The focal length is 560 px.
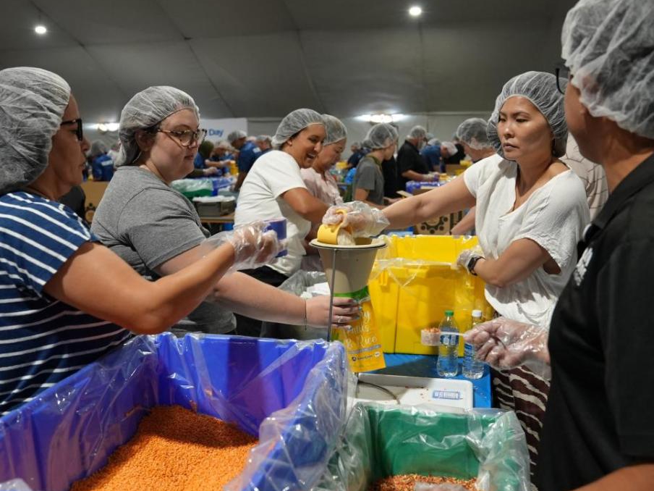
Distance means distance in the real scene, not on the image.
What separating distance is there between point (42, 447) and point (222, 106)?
15894mm

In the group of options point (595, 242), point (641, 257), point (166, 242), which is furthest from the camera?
point (166, 242)

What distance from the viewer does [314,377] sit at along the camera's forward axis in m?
1.20

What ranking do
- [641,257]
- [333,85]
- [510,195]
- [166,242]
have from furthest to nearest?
1. [333,85]
2. [510,195]
3. [166,242]
4. [641,257]

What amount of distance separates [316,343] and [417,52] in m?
12.7

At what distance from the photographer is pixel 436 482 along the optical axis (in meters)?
1.30

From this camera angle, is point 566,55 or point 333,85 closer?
point 566,55

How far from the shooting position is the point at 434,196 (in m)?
2.54

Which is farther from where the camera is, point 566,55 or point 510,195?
point 510,195

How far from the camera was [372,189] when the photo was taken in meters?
6.00

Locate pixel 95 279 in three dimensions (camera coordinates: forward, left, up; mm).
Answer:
(1128, 473, -71)

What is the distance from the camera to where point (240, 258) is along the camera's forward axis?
4.51ft

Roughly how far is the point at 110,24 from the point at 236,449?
13.3 metres

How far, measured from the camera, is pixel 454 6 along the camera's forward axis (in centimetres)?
1108

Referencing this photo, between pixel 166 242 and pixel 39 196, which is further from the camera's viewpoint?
pixel 166 242

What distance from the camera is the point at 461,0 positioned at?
35.6 ft

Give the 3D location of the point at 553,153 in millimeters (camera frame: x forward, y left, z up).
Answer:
(2141, -848, 341)

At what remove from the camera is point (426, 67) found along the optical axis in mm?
13692

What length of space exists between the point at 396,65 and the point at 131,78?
7001 mm

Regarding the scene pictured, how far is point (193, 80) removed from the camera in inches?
581

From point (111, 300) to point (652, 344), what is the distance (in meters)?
0.95

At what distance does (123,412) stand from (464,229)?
3143 millimetres

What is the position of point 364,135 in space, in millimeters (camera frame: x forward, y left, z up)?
(16845, -1099, 3256)
